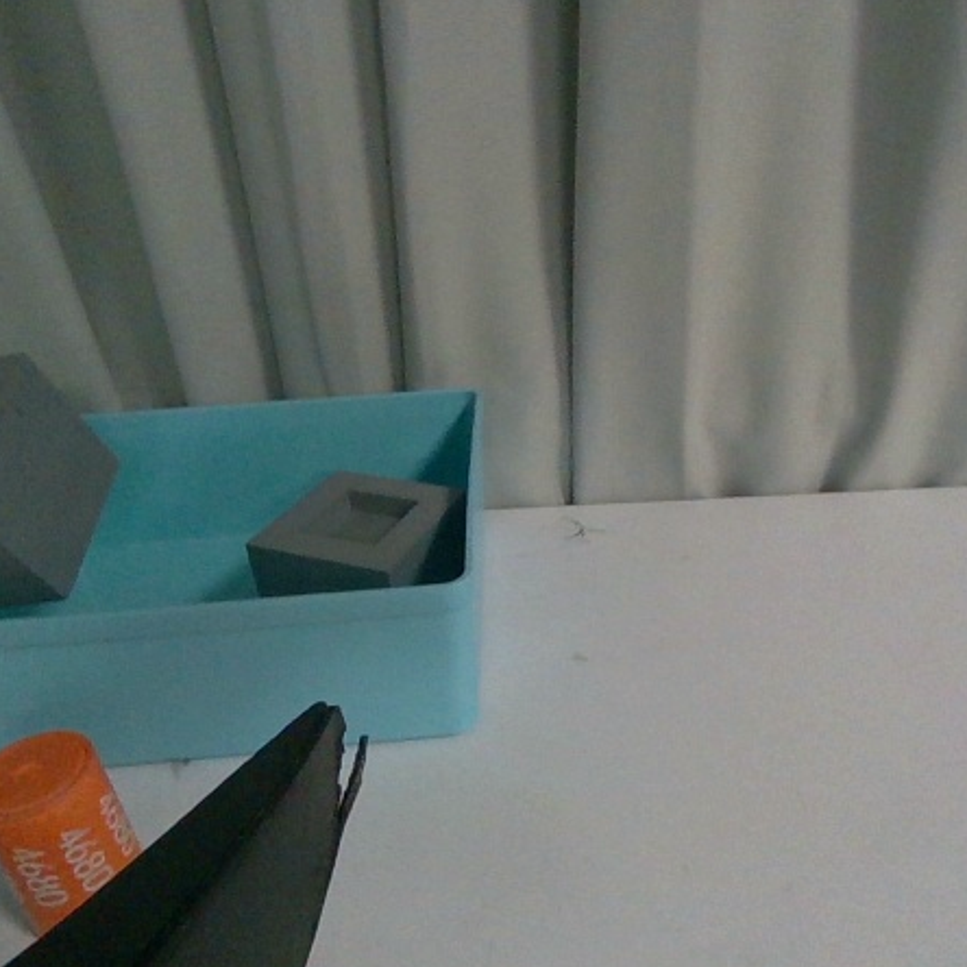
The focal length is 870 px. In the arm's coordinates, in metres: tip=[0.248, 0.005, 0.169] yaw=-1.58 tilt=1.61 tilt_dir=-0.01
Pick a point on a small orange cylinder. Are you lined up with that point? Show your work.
Small orange cylinder: at (44, 804)
Going straight down, the gripper lands: below the picture
Error right in the picture ≈ -0.218 m
Error up in the picture ≈ 0.156 m
Picture right, in the arm's axes = (cos(yaw), sin(yaw)) = (cos(-1.58), sin(-1.58)) = (-0.009, -1.000)
Picture up, in the arm's axes = (-sin(yaw), cos(yaw)) = (1.000, -0.009)
Move = error right * picture right + error up * picture up = -0.218 * (-0.009, -1.000) + 0.156 * (1.000, -0.009) = (0.158, 0.217) m
Goal = tip + move = (0.248, 0.005) + (0.158, 0.217) = (0.406, 0.222) m
Distance to move = sqrt(0.158^2 + 0.217^2) = 0.268 m
Lined up (within 0.02 m)? 0.268 >= 0.02, so no
